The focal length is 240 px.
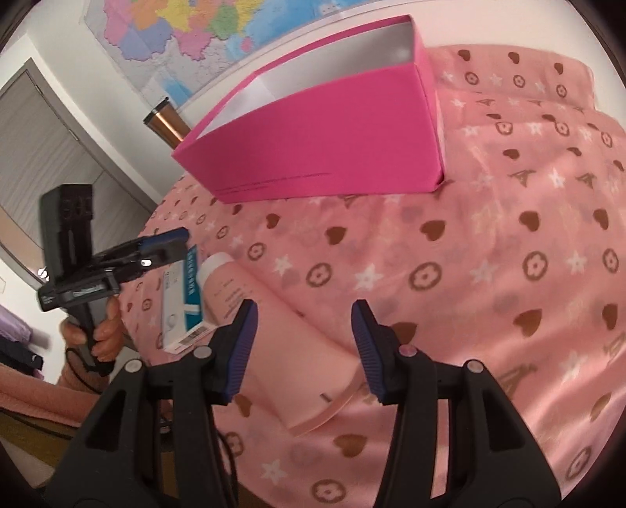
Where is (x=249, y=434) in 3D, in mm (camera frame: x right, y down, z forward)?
(-37, 129, 124)

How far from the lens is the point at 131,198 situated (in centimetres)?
119.3

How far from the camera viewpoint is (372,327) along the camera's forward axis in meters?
0.09

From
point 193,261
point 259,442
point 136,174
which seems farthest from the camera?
point 136,174

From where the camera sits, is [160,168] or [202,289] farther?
[160,168]

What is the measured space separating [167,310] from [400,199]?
0.816ft

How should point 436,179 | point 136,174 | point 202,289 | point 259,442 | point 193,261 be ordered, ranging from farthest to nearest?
point 136,174 > point 193,261 > point 202,289 > point 436,179 > point 259,442

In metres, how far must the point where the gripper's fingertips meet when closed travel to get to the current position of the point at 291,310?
0.03

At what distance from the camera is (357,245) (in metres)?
0.18

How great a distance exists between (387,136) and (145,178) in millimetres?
1524

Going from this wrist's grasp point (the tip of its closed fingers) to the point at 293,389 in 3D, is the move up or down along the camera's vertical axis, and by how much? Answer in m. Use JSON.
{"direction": "down", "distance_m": 0.047}

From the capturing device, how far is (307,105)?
0.464 feet

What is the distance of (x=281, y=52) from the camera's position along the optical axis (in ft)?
1.10

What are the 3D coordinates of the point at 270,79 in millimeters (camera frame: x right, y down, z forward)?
(-60, -300, 356)

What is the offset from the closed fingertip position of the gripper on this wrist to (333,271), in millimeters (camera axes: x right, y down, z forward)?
(21, -17, 45)

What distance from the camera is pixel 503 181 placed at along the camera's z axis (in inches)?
5.20

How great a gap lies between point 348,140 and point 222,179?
0.17 meters

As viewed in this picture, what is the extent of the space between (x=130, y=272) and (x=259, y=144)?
0.494 ft

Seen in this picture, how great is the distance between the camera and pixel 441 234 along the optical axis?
144mm

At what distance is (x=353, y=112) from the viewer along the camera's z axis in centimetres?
13.4

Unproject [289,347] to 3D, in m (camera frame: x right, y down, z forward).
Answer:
(-0.008, 0.061, 0.136)

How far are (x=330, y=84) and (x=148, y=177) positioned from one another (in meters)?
1.48

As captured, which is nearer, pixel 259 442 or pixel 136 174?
pixel 259 442

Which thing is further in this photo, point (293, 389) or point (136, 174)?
point (136, 174)

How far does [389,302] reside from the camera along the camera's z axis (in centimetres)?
13.9

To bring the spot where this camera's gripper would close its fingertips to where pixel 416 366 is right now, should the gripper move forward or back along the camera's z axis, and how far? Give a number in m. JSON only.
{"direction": "back", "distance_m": 0.064}

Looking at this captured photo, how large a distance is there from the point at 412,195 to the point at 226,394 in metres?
0.18
